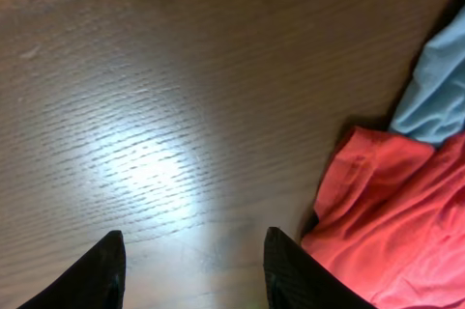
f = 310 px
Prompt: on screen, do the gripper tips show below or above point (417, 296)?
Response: above

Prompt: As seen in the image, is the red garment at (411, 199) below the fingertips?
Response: no

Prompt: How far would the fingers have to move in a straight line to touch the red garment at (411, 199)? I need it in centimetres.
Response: 18cm

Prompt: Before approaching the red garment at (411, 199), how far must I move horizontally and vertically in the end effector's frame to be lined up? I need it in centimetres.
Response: right: 14cm, down: 5cm

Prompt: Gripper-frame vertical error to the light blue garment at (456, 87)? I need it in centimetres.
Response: up: 2cm

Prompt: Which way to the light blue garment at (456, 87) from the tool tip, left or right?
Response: right

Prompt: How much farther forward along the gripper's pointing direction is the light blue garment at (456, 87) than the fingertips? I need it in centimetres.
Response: 12cm

